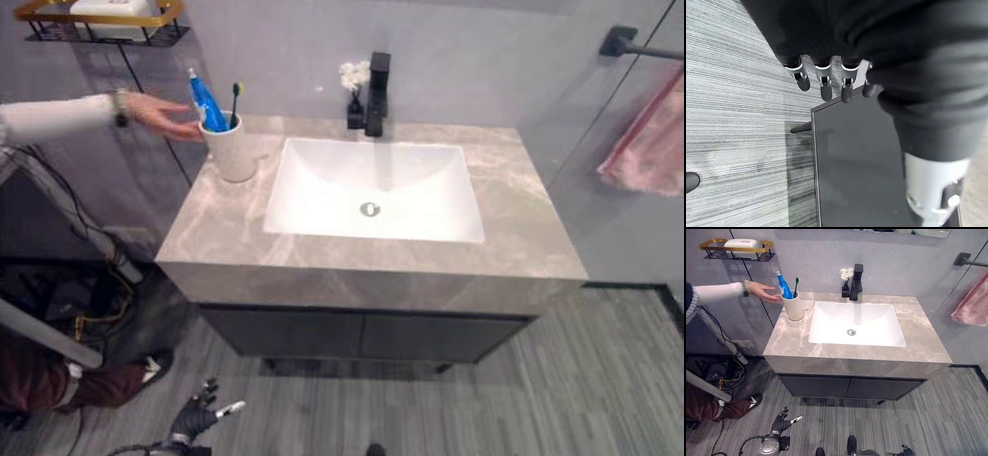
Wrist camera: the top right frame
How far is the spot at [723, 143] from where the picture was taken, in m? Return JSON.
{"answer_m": 0.557}
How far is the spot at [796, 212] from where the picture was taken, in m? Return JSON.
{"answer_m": 0.695}
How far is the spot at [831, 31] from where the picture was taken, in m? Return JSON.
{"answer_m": 0.066}
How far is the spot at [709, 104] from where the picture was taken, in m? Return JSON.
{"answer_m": 0.546}
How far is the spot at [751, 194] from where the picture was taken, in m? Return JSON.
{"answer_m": 0.589}
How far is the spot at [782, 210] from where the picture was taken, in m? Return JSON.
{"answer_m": 0.655}
